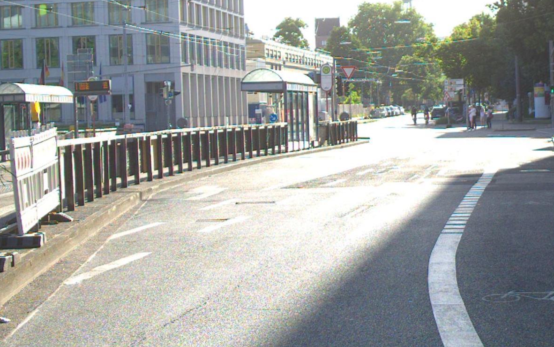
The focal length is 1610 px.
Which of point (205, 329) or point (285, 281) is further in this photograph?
point (285, 281)

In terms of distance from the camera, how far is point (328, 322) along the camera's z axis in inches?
452

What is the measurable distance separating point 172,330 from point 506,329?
2.32 meters

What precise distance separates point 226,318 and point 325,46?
181ft

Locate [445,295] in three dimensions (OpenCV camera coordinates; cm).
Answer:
(136, 97, 1295)

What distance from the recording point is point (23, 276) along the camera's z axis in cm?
1346

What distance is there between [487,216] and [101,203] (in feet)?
19.6

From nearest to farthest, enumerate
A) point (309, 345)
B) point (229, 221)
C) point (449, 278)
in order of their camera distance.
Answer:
1. point (309, 345)
2. point (449, 278)
3. point (229, 221)

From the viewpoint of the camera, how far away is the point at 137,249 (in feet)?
57.5

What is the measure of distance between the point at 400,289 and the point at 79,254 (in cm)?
482

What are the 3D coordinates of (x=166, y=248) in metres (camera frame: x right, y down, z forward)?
(-1.20, 0.81, 17.55)

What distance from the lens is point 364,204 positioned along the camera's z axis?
962 inches

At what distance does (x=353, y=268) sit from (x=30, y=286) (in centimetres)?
313

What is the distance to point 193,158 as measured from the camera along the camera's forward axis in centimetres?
3860

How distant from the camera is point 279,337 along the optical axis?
10.9 meters

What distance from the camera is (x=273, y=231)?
63.9 feet

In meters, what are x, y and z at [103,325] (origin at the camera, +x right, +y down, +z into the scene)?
(-1.24, 1.07, 11.52)

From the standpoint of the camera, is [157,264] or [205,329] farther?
[157,264]

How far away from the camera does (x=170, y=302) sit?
12735 mm

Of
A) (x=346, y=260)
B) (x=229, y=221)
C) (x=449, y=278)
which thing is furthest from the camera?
(x=229, y=221)

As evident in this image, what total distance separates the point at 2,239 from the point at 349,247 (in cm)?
375

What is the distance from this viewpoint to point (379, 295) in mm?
13163

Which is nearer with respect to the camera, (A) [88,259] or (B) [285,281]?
(B) [285,281]
